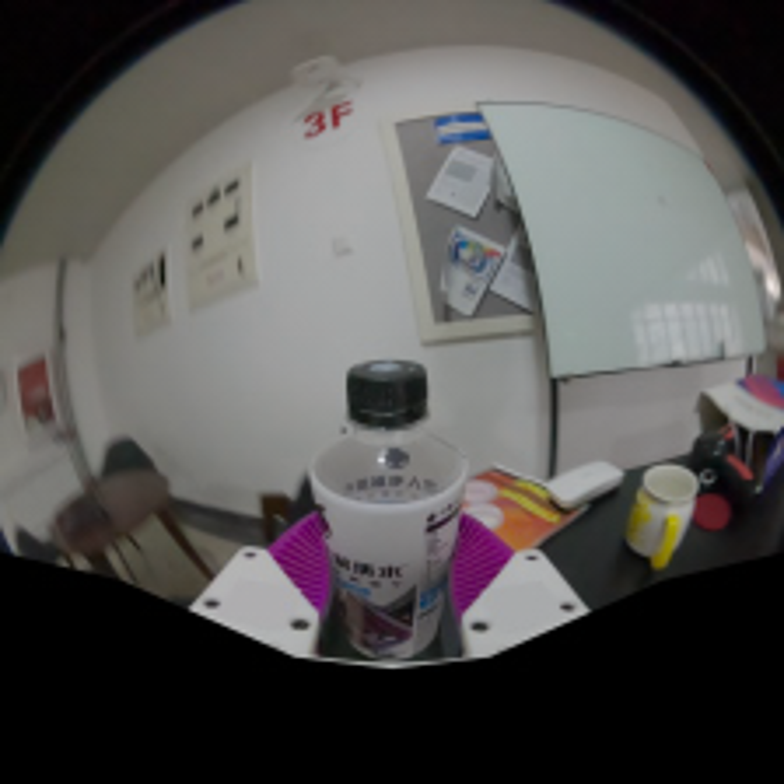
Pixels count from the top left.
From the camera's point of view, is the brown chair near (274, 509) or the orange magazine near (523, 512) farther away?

brown chair

